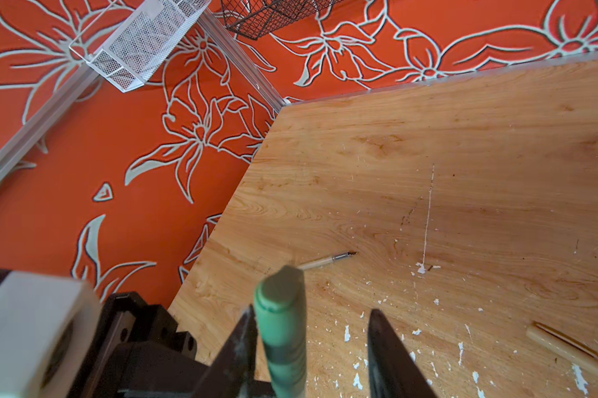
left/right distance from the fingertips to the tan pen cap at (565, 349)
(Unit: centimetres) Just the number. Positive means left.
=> -25.3
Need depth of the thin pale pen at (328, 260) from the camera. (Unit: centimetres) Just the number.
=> 50.5
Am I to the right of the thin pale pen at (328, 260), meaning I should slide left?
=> Nope.
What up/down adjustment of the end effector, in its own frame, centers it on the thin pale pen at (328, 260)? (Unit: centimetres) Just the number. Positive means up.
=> -28.0
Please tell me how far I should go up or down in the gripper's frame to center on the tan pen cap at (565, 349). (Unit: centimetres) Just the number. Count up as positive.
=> -19.7
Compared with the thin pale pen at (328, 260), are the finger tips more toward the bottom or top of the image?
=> Bottom.
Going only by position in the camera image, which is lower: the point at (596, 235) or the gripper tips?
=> The gripper tips.
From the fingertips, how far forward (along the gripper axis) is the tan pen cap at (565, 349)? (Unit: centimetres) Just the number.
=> 11.9
